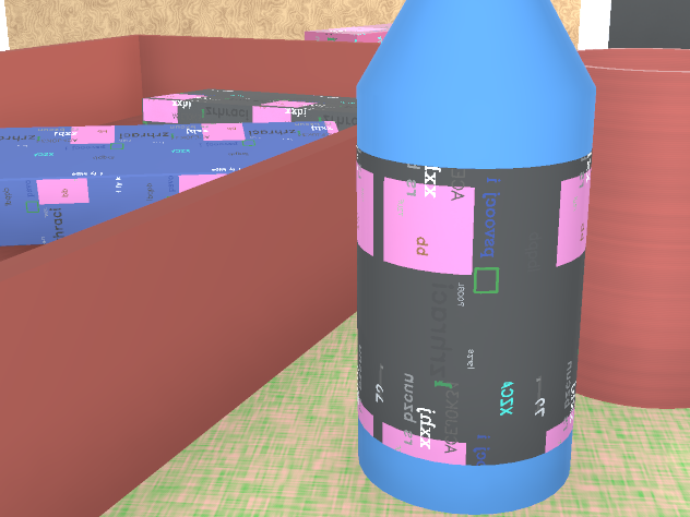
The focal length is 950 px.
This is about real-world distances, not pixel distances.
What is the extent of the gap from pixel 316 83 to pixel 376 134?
0.569 meters

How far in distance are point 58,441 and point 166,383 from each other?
0.149ft

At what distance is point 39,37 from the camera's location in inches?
47.43

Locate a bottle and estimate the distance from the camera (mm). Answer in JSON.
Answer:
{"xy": [472, 227], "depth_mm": 232}

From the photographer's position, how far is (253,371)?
325mm

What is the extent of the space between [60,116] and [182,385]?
55.1 cm

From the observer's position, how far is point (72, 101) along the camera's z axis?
2.595 ft

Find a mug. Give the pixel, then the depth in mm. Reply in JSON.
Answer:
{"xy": [675, 223], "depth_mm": 295}

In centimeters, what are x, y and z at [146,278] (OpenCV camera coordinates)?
(-5.5, 0.6, 26.2)

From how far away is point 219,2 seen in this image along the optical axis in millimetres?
1166

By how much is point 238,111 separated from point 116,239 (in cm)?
40.5

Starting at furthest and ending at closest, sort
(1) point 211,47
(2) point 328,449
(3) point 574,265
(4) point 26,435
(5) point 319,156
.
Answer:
1. (1) point 211,47
2. (5) point 319,156
3. (2) point 328,449
4. (3) point 574,265
5. (4) point 26,435

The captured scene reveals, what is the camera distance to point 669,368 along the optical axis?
30.9 centimetres

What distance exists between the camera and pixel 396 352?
0.251 meters

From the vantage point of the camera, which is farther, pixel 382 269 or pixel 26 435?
pixel 382 269

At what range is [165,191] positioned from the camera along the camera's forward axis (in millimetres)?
469

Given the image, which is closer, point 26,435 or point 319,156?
point 26,435

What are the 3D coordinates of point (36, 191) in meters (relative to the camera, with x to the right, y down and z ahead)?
(-0.149, -0.032, 0.456)

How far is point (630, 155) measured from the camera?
292 millimetres
